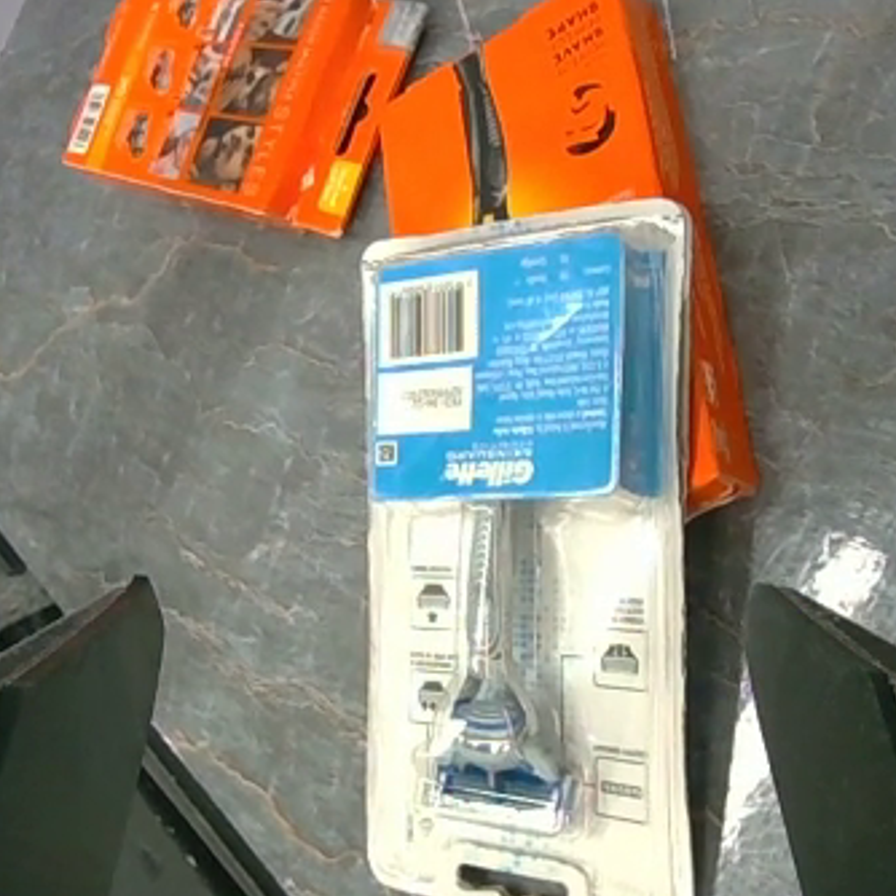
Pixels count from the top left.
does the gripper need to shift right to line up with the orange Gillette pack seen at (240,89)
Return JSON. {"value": false}
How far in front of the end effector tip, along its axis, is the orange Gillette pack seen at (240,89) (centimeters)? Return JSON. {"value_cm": 32.3}
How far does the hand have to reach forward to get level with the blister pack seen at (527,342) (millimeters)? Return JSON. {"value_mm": 128}
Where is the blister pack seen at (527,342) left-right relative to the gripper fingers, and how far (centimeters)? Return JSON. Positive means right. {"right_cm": 2.0}
